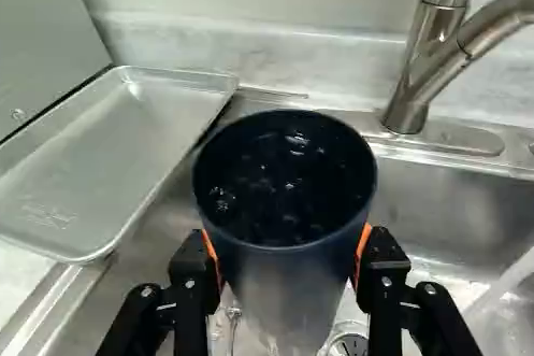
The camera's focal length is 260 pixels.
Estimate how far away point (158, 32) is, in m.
0.422
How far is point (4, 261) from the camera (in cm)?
22.8
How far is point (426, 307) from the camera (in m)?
0.111
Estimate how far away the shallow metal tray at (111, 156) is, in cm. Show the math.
Actual size ~ 32.8 cm
Endpoints: (4, 237), (222, 73)
Size in the image = sqrt((222 - 4)**2 + (237 - 73)**2) = 273 px
Distance from the camera = focal length * actual size / size in the image = 260 * 32.8 / 273 = 31.2 cm
